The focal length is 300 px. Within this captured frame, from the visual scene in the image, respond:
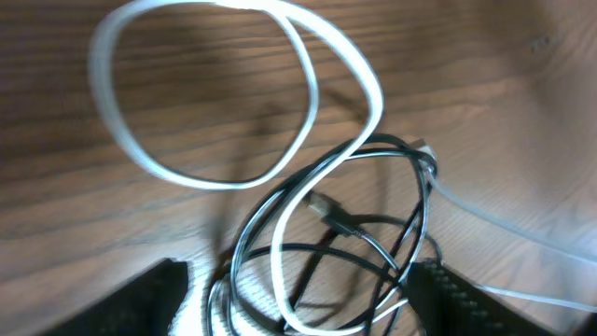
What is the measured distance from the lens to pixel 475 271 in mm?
293

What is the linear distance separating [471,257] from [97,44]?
33.0 centimetres

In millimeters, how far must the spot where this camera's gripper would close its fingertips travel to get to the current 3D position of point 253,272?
87

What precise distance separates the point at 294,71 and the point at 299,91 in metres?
0.013

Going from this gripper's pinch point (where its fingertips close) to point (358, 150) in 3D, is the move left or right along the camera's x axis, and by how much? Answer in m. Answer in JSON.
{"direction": "right", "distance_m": 0.041}

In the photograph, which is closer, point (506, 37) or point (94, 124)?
point (94, 124)

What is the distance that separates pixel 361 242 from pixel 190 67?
156 mm

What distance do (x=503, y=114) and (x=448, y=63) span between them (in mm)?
101

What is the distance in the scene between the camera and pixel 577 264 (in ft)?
1.405

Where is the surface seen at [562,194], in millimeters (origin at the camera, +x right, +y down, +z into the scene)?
(342, 34, 392)

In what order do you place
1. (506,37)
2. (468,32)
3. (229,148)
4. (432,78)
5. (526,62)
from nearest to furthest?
(229,148)
(432,78)
(468,32)
(506,37)
(526,62)

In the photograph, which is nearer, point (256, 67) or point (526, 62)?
point (256, 67)

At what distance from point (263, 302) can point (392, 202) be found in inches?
4.64

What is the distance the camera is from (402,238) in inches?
9.21

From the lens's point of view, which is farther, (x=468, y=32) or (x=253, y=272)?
(x=468, y=32)

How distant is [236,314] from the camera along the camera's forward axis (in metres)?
0.170

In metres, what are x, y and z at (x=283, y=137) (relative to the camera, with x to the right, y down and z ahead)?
(-0.010, -0.018, 0.180)

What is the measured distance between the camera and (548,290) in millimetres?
382

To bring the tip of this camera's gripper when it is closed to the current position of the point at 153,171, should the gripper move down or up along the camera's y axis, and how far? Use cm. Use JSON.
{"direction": "up", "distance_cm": 3.2}

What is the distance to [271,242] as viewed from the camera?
179 millimetres

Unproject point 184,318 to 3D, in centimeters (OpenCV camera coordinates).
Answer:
(-6.0, 7.8, 15.5)

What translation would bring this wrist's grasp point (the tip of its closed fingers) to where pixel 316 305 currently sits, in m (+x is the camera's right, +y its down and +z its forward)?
(0.011, 0.056, 0.102)

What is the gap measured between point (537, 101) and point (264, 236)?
360 millimetres

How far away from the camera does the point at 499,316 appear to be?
0.062 meters

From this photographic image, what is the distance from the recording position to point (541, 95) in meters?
0.351

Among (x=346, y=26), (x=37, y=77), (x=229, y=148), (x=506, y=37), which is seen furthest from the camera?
(x=506, y=37)

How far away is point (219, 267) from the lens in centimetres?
16.4
